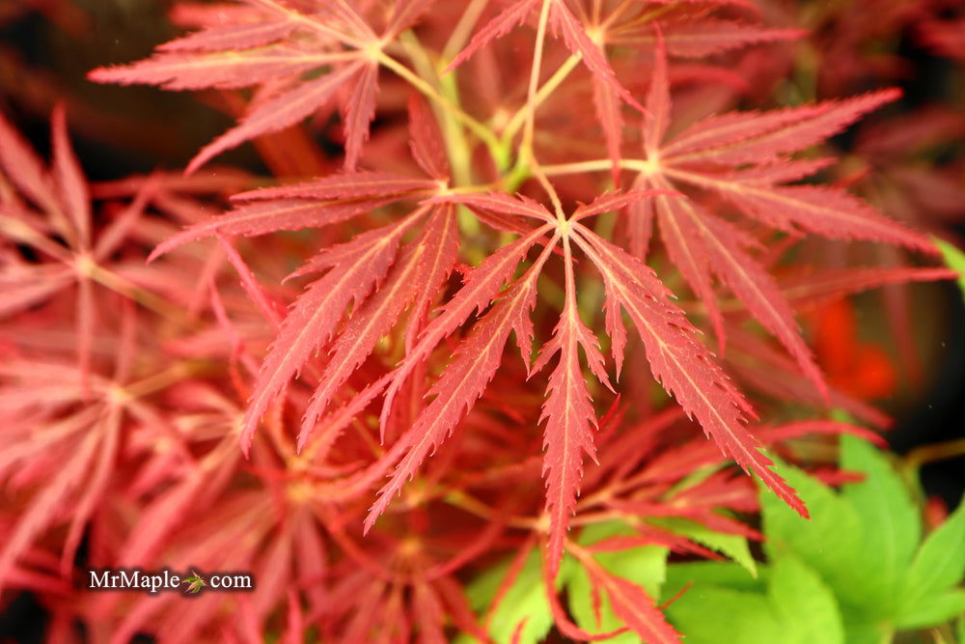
[request] Quick one: the green leaf at (881,526) or the palmate leaf at (566,342), which is farther out from the camera?
Options: the green leaf | the palmate leaf
[reply] the green leaf
[request] Give me the depth of the lacy dissected leaf at (757,195).
Options: 40.1 cm | 24.0 cm
[reply] 24.0 cm
[request] Find which of the spot at (430,277) and the spot at (923,185) lies farther from the camera.
Options: the spot at (430,277) | the spot at (923,185)
[reply] the spot at (923,185)
[request] For this image, determine the depth of the spot at (768,124).
Options: 11.7 cm | 23.9 cm
[reply] 23.9 cm
[request] What's the depth of the spot at (672,465) in this frame?
Options: 56.9 cm | 26.2 cm | 12.1 cm | 123.3 cm
[reply] 26.2 cm
